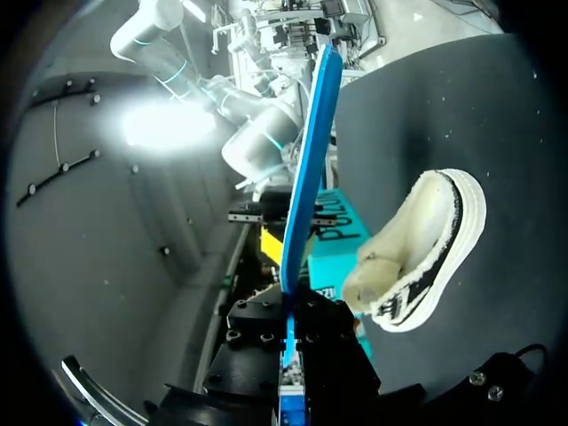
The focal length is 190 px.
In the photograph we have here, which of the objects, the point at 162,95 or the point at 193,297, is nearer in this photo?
the point at 162,95

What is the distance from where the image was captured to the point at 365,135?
0.375 meters

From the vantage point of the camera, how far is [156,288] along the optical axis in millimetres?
2291

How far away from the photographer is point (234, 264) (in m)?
4.046

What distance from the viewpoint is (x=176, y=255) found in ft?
9.522

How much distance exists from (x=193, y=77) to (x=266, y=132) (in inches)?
14.61

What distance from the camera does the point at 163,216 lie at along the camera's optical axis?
8.648 feet

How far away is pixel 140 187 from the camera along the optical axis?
2.084 meters

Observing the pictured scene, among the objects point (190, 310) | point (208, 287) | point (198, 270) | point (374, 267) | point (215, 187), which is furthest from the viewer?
point (215, 187)

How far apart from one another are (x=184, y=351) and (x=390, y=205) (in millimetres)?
3271

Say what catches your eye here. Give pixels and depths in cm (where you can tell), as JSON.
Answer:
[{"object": "shoe", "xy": [417, 257]}, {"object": "insole", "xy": [311, 151], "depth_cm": 7.1}]

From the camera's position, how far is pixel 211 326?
2672 millimetres

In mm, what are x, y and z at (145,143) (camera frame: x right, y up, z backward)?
(-2184, 1142, -2061)

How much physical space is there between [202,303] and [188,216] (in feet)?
5.532

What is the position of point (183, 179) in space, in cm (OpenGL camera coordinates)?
(-206.1, 74.9, -317.1)

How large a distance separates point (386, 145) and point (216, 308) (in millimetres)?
3614

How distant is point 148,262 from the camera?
2.205 metres

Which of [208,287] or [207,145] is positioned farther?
[207,145]
